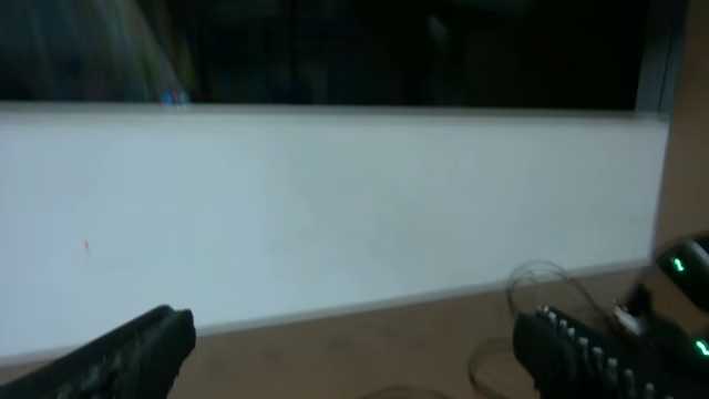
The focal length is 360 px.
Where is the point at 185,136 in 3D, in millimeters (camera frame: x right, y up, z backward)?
(-270, 99, -563)

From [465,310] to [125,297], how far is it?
612mm

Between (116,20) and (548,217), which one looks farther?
(548,217)

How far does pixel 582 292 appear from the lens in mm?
800

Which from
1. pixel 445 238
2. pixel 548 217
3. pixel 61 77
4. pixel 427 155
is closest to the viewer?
pixel 61 77

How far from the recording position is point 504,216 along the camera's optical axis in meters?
0.78

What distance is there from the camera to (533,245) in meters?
0.83

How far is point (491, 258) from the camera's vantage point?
31.22 inches

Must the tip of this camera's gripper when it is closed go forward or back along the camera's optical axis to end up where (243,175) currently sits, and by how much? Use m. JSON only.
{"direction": "forward", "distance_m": 0.507}

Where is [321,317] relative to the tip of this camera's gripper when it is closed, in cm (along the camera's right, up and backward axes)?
(-6.6, -19.0, -58.9)

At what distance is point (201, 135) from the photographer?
57.0 cm

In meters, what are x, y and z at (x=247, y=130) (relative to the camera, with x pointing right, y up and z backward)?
(-0.180, 0.114, -0.589)

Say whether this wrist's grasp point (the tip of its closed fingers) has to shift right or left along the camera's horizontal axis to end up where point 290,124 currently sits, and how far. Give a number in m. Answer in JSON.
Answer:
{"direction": "left", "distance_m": 0.111}

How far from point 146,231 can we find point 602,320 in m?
0.83

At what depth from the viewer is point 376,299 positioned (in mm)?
719

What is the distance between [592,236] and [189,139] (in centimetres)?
92.0

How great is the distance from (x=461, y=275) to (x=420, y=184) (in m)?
0.23

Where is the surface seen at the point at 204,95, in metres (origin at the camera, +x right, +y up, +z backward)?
(-0.243, 0.166, -0.571)

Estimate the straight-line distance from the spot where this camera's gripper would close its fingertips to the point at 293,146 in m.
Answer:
0.55

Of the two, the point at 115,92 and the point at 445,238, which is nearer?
the point at 115,92

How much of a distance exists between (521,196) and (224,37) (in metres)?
0.66

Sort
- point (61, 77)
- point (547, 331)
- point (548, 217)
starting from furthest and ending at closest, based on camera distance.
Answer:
point (548, 217), point (61, 77), point (547, 331)

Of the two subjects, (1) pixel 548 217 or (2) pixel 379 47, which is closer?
(2) pixel 379 47

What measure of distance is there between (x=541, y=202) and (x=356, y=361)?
21.48 inches

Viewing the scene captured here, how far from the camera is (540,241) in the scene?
2.727 ft

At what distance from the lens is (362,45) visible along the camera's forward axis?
63.8 cm

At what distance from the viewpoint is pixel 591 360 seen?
0.237 feet
